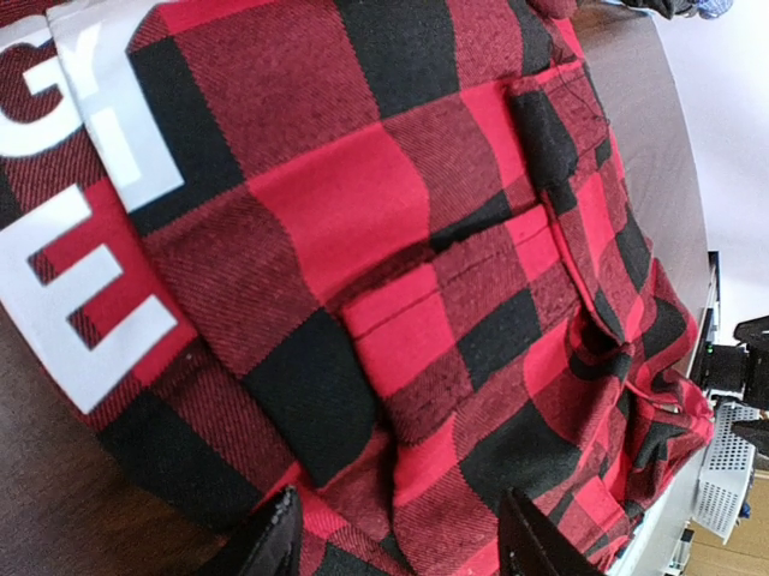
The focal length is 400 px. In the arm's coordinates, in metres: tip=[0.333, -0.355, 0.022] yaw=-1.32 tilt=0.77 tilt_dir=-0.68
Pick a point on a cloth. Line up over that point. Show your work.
Cloth: at (334, 245)
Where the gripper would land: (380, 497)
Gap right in the picture ~ -0.014 m
Gap up in the picture ~ 0.065 m
Picture right, in the arm's axes = (cos(yaw), sin(yaw)) = (cos(-1.32), sin(-1.32)) = (0.248, -0.969)
Picture up, in the arm's axes = (-sin(yaw), cos(yaw)) = (0.969, 0.248)
Move = gap right * picture right + gap up * picture up = -0.014 * (0.248, -0.969) + 0.065 * (0.969, 0.248) = (0.060, 0.030) m
Goal = tip + move = (0.333, -0.355) + (0.060, 0.030) = (0.393, -0.325) m
Length of the move = sqrt(0.060**2 + 0.030**2) = 0.067 m
Already lined up (within 0.02 m)? 0.067 >= 0.02, so no
